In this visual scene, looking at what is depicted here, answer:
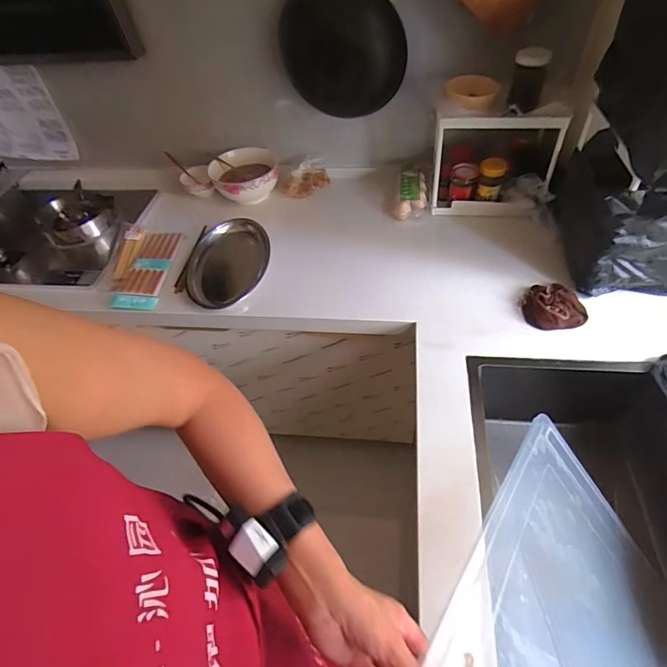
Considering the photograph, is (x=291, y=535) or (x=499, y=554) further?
(x=499, y=554)

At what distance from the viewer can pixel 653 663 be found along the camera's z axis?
64.3 centimetres

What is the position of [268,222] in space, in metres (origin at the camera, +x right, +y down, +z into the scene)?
(-0.192, -0.336, 1.259)

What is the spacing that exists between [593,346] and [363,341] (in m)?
0.505

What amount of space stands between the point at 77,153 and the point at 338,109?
83.8cm

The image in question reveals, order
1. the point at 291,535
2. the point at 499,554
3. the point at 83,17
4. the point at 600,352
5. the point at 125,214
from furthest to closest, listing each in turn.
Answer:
the point at 125,214, the point at 83,17, the point at 600,352, the point at 499,554, the point at 291,535

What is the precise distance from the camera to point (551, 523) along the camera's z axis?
66.8 centimetres

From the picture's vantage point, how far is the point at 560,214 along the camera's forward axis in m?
1.032

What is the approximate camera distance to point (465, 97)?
95.6 cm

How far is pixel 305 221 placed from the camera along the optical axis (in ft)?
4.110

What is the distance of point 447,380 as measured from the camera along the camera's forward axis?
83.6cm

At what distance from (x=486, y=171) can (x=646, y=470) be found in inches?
30.37

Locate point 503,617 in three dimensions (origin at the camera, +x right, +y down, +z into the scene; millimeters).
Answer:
(204, 338, 513)

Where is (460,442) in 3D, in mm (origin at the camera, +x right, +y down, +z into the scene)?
(224, 189, 741)

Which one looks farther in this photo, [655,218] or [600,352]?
[600,352]

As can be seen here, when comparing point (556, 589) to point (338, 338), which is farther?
point (338, 338)

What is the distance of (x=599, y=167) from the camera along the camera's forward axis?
0.879m

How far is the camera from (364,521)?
2403 mm

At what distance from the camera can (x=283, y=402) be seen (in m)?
1.358

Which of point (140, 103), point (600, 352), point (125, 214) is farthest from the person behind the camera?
point (125, 214)

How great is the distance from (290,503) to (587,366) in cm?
69.4

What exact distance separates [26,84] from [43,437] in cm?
142.9

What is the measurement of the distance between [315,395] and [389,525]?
1421 millimetres
